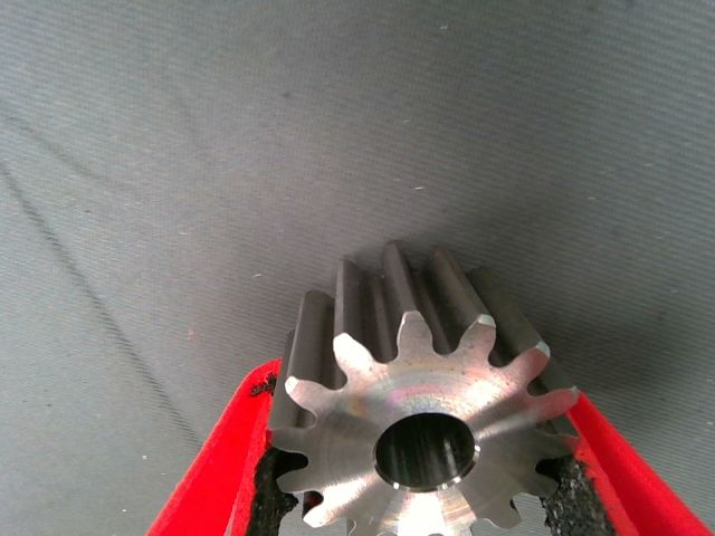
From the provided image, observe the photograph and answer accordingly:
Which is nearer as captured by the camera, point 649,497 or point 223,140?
point 649,497

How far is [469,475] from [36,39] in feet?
0.34

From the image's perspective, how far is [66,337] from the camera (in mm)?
107

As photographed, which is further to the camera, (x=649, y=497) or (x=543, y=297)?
(x=543, y=297)

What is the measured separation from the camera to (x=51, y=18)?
2.90 inches

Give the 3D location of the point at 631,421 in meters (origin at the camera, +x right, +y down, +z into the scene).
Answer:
(0.065, 0.036, 0.105)

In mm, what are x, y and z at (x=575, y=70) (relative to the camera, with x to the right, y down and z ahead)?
(35, -34, 72)

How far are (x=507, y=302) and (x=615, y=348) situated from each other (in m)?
0.04

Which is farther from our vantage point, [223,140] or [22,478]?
[22,478]

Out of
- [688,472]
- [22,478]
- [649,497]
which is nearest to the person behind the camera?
[649,497]

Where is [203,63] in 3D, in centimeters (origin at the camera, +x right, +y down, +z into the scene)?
(-2.8, -3.7, 7.5)

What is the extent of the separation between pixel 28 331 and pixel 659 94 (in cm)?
14.4

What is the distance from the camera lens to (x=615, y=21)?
69 millimetres

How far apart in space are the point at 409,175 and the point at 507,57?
0.083ft

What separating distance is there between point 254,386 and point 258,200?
0.116ft

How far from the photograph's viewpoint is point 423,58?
0.238 feet

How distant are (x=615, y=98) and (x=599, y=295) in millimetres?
38

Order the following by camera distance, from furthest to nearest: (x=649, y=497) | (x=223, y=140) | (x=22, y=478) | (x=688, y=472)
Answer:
(x=22, y=478), (x=688, y=472), (x=223, y=140), (x=649, y=497)

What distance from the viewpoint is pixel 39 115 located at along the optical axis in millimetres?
81

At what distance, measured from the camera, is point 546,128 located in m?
0.08

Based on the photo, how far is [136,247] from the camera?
92 millimetres

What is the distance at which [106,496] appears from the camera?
0.452 feet

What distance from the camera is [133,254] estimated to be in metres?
0.09
